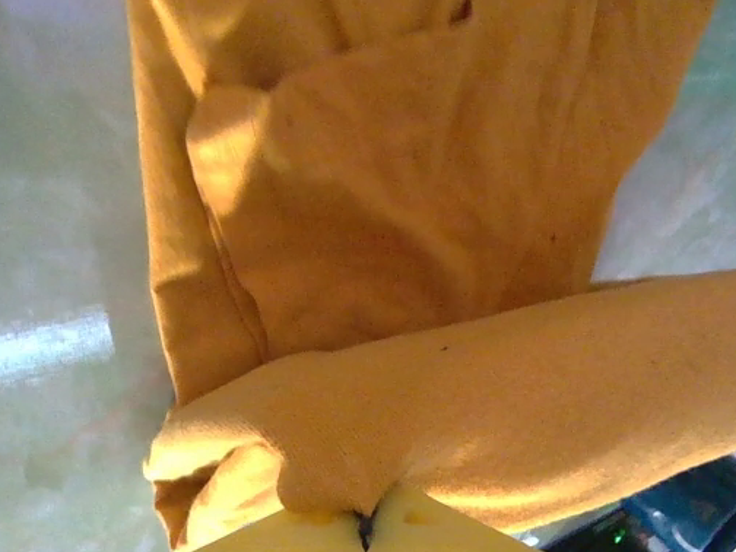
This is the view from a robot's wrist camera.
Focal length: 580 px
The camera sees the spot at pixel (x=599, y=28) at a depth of 0.238 metres.
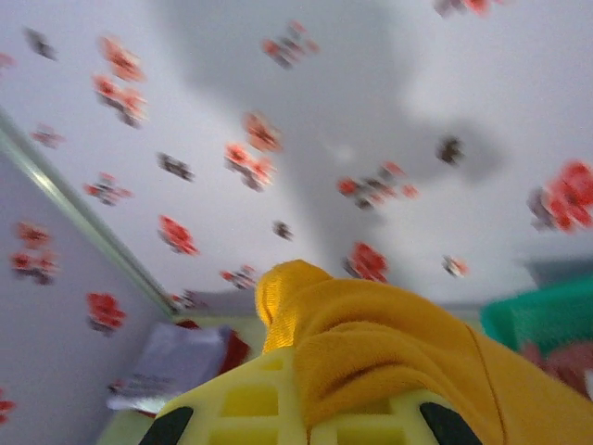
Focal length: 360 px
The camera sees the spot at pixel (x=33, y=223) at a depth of 0.752 metres.
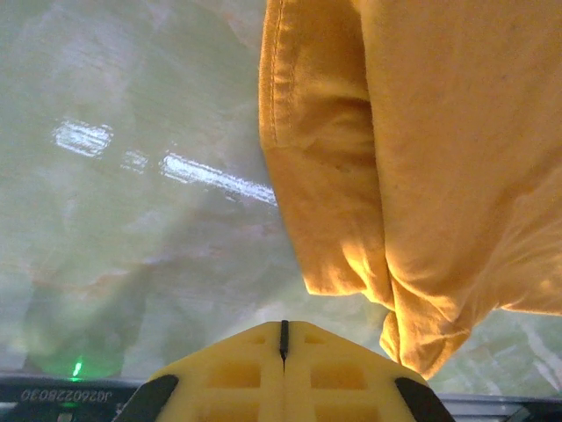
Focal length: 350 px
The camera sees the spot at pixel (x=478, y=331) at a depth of 0.292 metres.
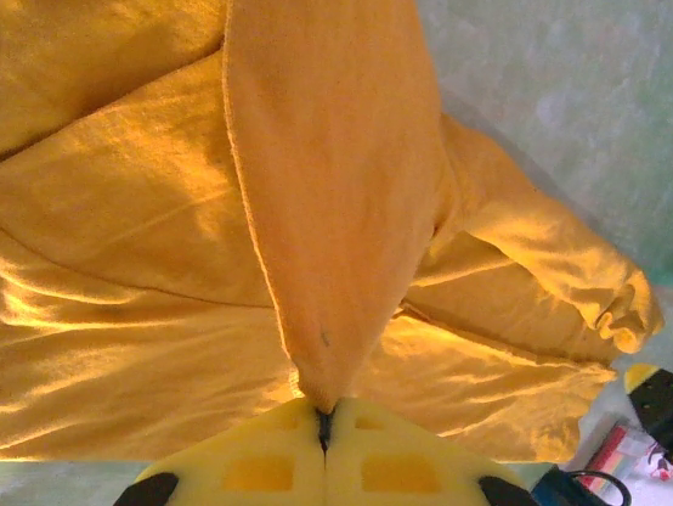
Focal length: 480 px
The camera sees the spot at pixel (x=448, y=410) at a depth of 0.384 metres.
